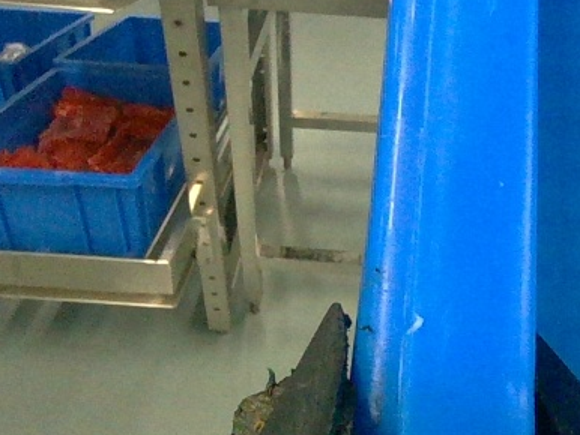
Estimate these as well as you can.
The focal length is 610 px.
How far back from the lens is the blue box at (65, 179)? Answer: 103.3 centimeters
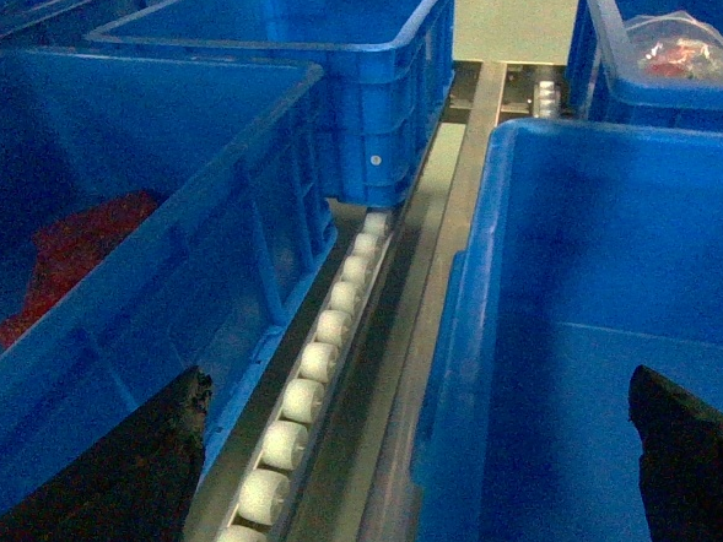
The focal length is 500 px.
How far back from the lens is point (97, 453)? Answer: 7.4 centimeters
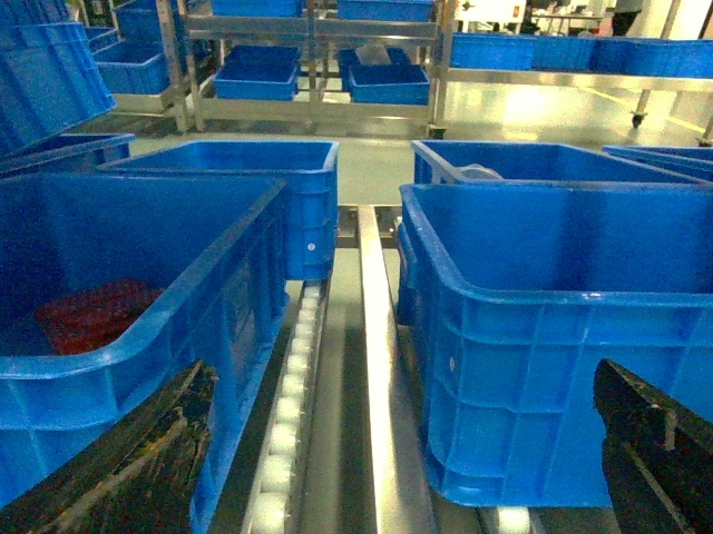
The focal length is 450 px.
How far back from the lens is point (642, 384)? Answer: 8.8 centimeters
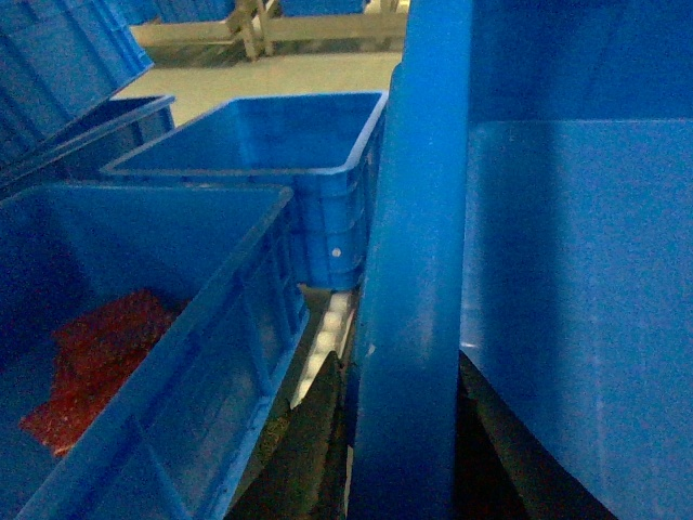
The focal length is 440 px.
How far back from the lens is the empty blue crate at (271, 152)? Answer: 93.9 centimeters
